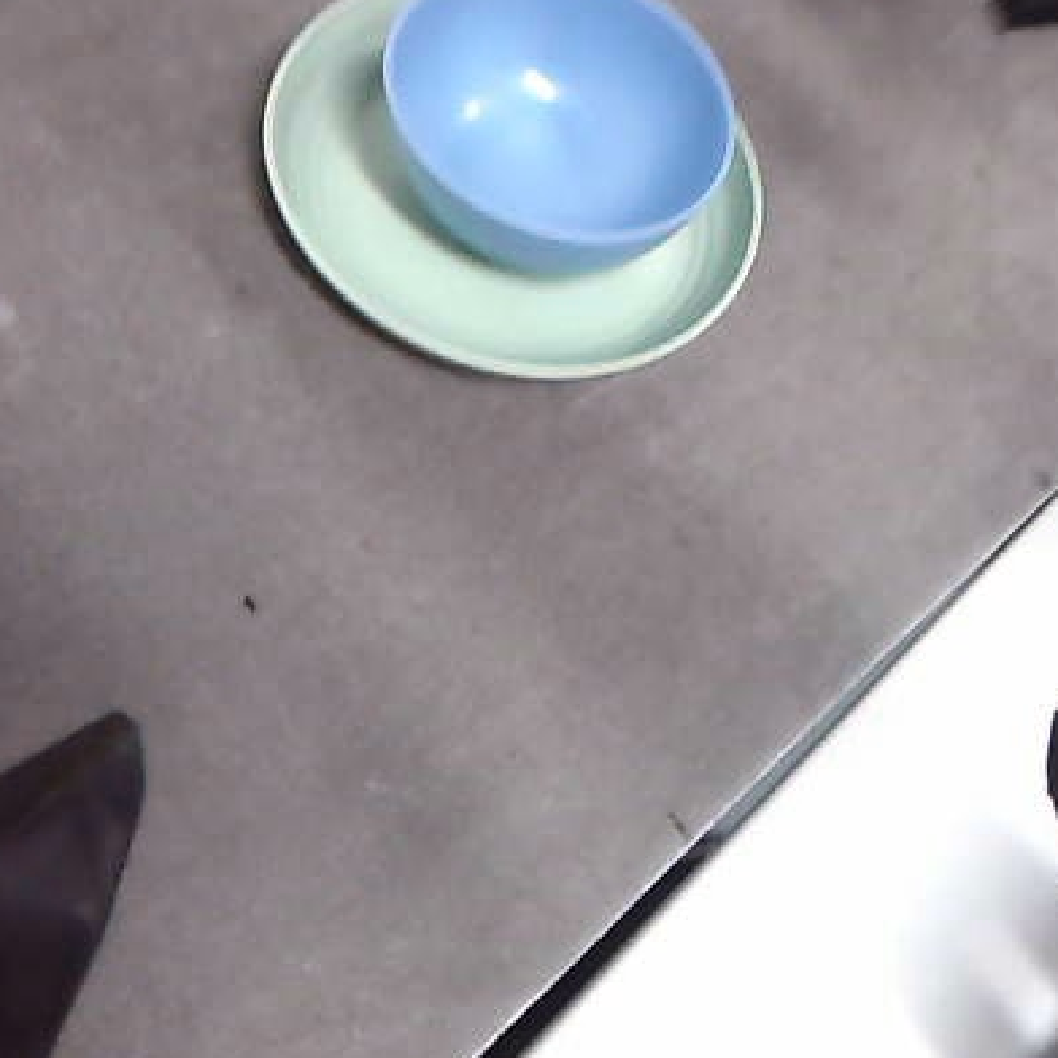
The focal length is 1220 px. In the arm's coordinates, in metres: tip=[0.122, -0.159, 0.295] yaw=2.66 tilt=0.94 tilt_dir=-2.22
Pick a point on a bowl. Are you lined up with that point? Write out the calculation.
Bowl: at (557, 101)
Going straight down, the gripper lands at: (390, 1055)
Error right in the image ~ 0.035 m
Error up in the image ~ 0.361 m
Image right, in the arm's axes = (cos(yaw), sin(yaw)) = (cos(2.66), sin(2.66)) = (-0.886, 0.463)
Image up, in the arm's axes = (-sin(yaw), cos(yaw)) = (-0.463, -0.886)
Move = error right * image right + error up * image up = 0.035 * (-0.886, 0.463) + 0.361 * (-0.463, -0.886) = (-0.198, -0.304) m
New position = tip + move = (0.122, -0.159) + (-0.198, -0.304) = (-0.076, -0.463) m
Distance to move = sqrt((-0.198)**2 + (-0.304)**2) = 0.363 m
Lined up (within 0.02 m)? 0.363 >= 0.02, so no
